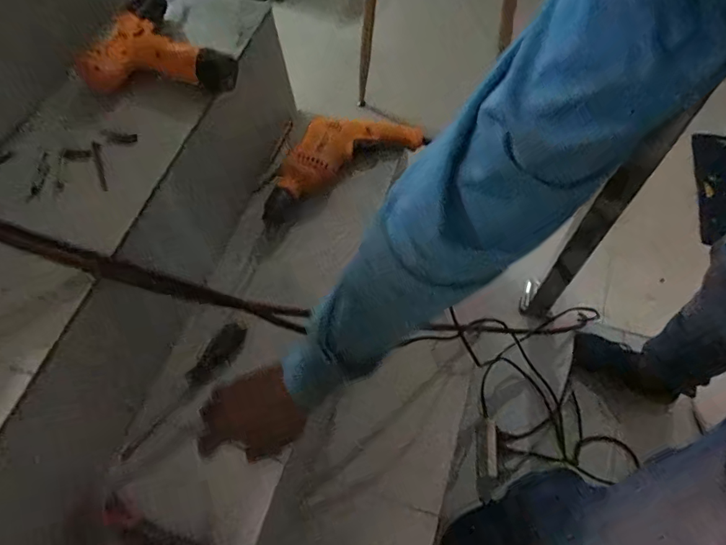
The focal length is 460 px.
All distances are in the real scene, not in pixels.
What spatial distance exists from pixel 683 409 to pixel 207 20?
1356 mm

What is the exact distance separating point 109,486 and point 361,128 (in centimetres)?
67.9

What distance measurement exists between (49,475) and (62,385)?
11.1 cm

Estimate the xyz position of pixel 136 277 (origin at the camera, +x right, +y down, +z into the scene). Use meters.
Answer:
(-0.263, 0.006, 0.552)

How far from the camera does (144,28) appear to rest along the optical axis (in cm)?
68.4

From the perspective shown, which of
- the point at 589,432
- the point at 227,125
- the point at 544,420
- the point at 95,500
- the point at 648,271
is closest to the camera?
the point at 95,500

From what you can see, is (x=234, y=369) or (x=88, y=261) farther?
(x=234, y=369)

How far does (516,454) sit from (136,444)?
0.736 m

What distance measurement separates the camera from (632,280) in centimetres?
157.5

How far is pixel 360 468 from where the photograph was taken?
799 millimetres

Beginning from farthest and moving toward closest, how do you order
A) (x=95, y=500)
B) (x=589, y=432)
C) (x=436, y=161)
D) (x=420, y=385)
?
(x=589, y=432) > (x=420, y=385) > (x=95, y=500) > (x=436, y=161)

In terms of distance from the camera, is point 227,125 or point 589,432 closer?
point 227,125

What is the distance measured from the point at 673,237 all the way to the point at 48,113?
69.90 inches

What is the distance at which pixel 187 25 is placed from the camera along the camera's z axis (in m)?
0.794

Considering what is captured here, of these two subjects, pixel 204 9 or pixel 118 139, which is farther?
pixel 204 9

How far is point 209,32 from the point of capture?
2.797 feet

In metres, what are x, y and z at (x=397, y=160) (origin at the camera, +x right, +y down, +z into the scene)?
(0.064, -0.206, 0.847)

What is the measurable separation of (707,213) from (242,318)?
1682mm

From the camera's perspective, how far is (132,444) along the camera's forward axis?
65.2 cm

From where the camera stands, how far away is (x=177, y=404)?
0.683m

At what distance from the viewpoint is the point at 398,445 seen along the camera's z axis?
2.692 ft

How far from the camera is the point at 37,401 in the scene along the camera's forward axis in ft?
1.955

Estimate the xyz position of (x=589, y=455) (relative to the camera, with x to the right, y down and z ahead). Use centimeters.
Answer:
(57.1, 45.8, 113.2)
